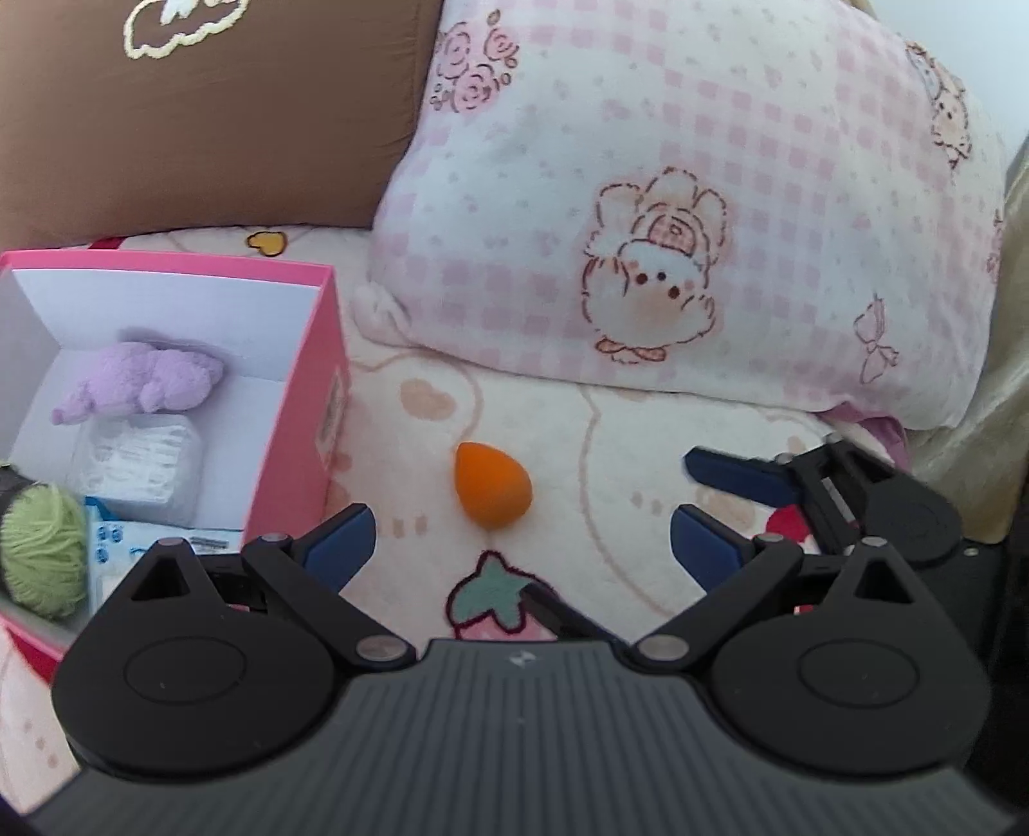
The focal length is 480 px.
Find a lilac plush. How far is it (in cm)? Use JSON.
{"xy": [134, 379], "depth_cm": 21.7}
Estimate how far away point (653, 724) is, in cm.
4.5
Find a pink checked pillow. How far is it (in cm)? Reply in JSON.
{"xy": [752, 201], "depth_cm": 29.2}
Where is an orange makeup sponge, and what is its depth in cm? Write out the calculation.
Pixel: (494, 486)
Opposite edges: (493, 447), (493, 529)
Span in the image = 529 - 447 = 82 px
True span ~ 4.5 cm
Depth = focal length * true span / span in the image = 480 * 4.5 / 82 = 26.3 cm
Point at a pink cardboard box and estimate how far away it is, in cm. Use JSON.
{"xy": [148, 297], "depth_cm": 22.3}
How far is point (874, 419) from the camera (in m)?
0.354
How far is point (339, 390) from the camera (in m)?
0.260
